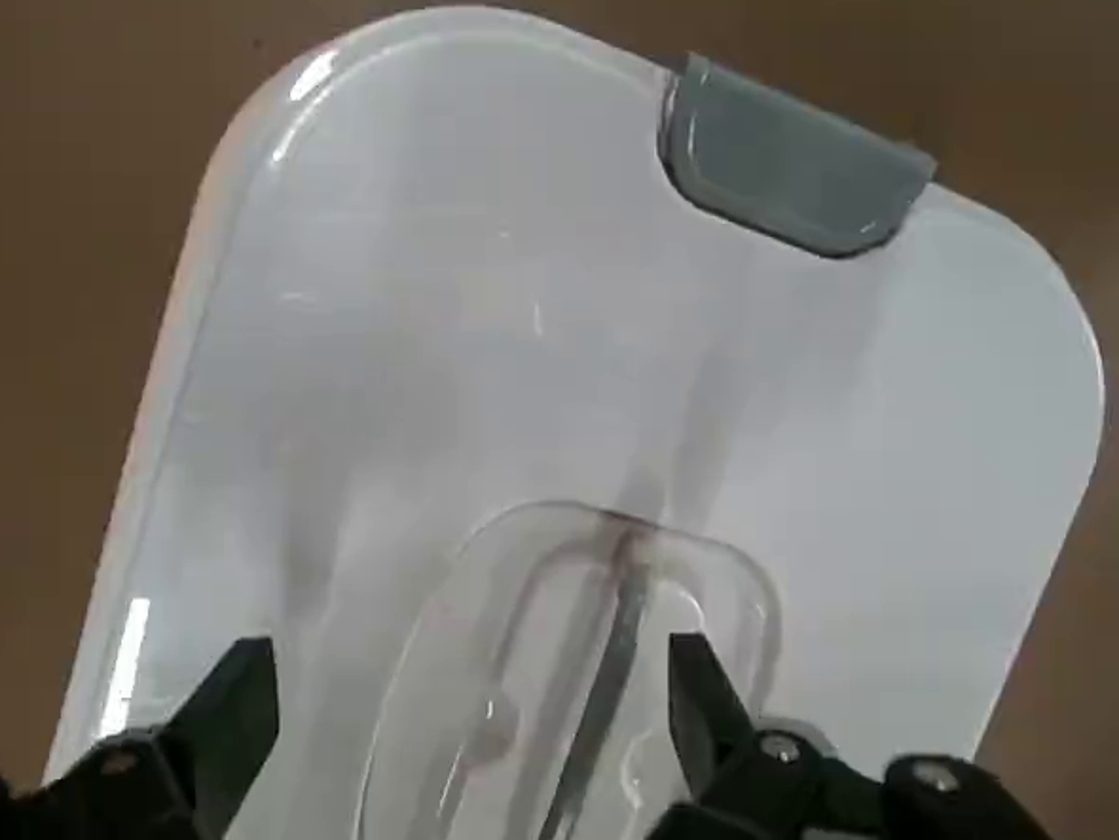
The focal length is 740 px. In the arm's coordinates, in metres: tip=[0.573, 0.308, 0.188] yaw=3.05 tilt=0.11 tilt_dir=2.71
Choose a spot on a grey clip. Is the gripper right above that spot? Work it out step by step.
Grey clip: at (770, 162)
Spot straight below the gripper: (473, 601)
Gap right in the image ≈ 0.069 m
Gap up in the image ≈ 0.102 m
Image right, in the arm's axes = (cos(yaw), sin(yaw)) = (cos(3.05), sin(3.05)) = (-0.996, 0.091)
Image up, in the arm's axes = (-sin(yaw), cos(yaw)) = (-0.091, -0.996)
Move = gap right × image right + gap up × image up = 0.069 × (-0.996, 0.091) + 0.102 × (-0.091, -0.996) = (-0.078, -0.095) m
Target = tip + move = (0.573, 0.308) + (-0.078, -0.095) = (0.495, 0.213) m
Length of the move = √((-0.078)² + (-0.095)²) = 0.123 m
Lined up (within 0.02 m)? 0.123 ≥ 0.02, so no
